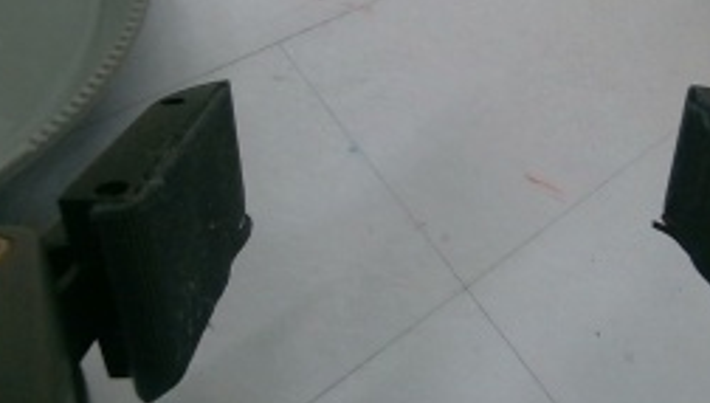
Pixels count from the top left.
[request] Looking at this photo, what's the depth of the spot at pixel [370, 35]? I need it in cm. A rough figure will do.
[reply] The spot at pixel [370, 35] sits about 19 cm away.
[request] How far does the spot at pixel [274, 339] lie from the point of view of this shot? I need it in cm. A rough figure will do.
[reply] It's 15 cm away.
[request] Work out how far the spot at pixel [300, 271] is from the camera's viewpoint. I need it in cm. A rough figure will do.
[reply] Around 16 cm.
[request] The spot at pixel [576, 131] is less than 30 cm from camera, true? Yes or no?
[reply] yes
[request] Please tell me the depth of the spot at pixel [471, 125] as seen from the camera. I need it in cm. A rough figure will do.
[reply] Maybe 18 cm.
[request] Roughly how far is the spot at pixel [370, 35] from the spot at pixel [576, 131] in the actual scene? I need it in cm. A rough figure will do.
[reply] Somewhere around 7 cm.
